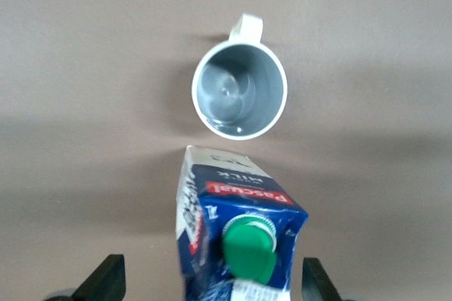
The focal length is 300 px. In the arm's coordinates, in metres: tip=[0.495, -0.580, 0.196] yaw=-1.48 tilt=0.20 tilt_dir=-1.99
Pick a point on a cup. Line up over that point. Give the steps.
Cup: at (240, 85)
Spot straight below the gripper: (212, 267)
Offset right in the image ≈ 0.056 m
Offset up in the image ≈ 0.110 m
Image right, in the arm's axes = (cos(yaw), sin(yaw)) = (cos(-1.48), sin(-1.48)) = (0.091, -0.996)
Image up, in the arm's axes = (-sin(yaw), cos(yaw)) = (0.996, 0.091)
Move = offset right · image right + offset up · image up = 0.056 · (0.091, -0.996) + 0.110 · (0.996, 0.091) = (0.115, -0.046) m
Goal = tip + move = (0.495, -0.580) + (0.115, -0.046) = (0.610, -0.626) m
Distance to move = √(0.115² + (-0.046)²) = 0.124 m
Lined up already (within 0.02 m)? 0.124 ≥ 0.02, so no
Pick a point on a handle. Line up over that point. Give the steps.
Handle: at (247, 31)
Spot straight below the gripper: (212, 267)
Offset right in the image ≈ 0.047 m
Offset up in the image ≈ 0.150 m
Image right, in the arm's axes = (cos(yaw), sin(yaw)) = (cos(-1.48), sin(-1.48)) = (0.091, -0.996)
Image up, in the arm's axes = (-sin(yaw), cos(yaw)) = (0.996, 0.091)
Move = offset right · image right + offset up · image up = 0.047 · (0.091, -0.996) + 0.150 · (0.996, 0.091) = (0.154, -0.033) m
Goal = tip + move = (0.495, -0.580) + (0.154, -0.033) = (0.649, -0.613) m
Distance to move = √(0.154² + (-0.033)²) = 0.157 m
Lined up already (within 0.02 m)? 0.157 ≥ 0.02, so no
